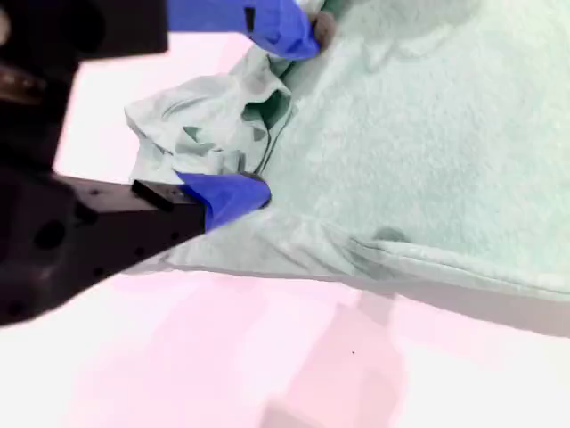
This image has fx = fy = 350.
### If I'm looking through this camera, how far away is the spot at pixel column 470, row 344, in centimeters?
Around 11.7 centimeters

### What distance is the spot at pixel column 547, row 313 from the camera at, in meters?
Around 0.106 meters

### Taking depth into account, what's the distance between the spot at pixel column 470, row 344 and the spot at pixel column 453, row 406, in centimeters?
Around 2.1 centimeters

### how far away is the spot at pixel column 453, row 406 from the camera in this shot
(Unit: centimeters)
Around 11.6 centimeters

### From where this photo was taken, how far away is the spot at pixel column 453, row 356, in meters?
Around 0.119 meters

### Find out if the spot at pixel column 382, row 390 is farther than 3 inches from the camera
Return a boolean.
True

